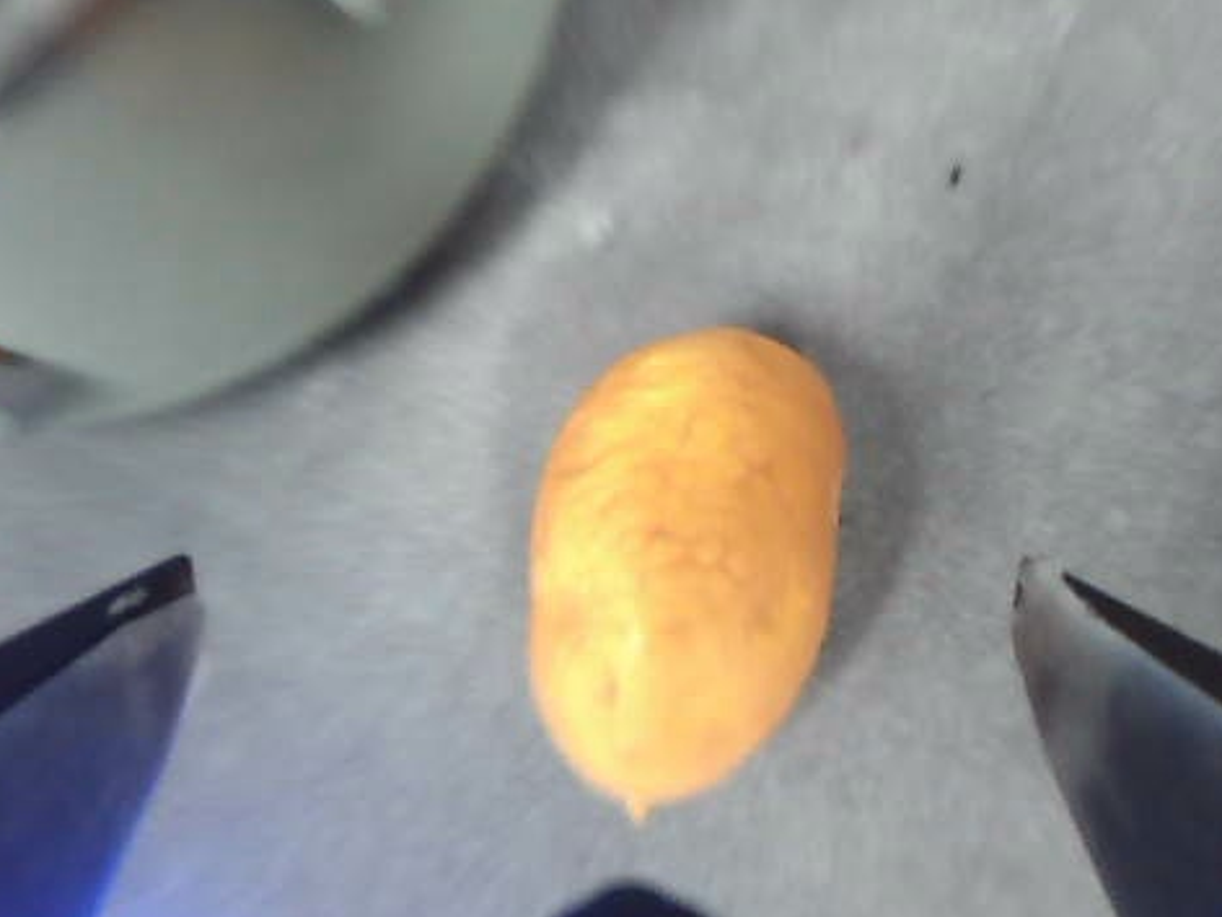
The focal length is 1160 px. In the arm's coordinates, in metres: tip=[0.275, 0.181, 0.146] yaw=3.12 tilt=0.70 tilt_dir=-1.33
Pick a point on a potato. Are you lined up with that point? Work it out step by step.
Potato: at (684, 555)
Going straight down, the gripper lands at: (688, 631)
Offset right in the image ≈ 0.000 m
Offset up in the image ≈ 0.012 m
Image right, in the arm's axes = (cos(yaw), sin(yaw)) = (cos(3.12), sin(3.12)) = (-1.000, 0.022)
Image up, in the arm's axes = (-sin(yaw), cos(yaw)) = (-0.022, -1.000)
Move = offset right * image right + offset up * image up = 0.000 * (-1.000, 0.022) + 0.012 * (-0.022, -1.000) = (0.000, -0.012) m
New position = tip + move = (0.275, 0.181) + (0.000, -0.012) = (0.275, 0.169) m
Distance to move = sqrt(0.000^2 + (-0.012)^2) = 0.012 m
Lined up (within 0.02 m)? 0.012 < 0.02, so yes
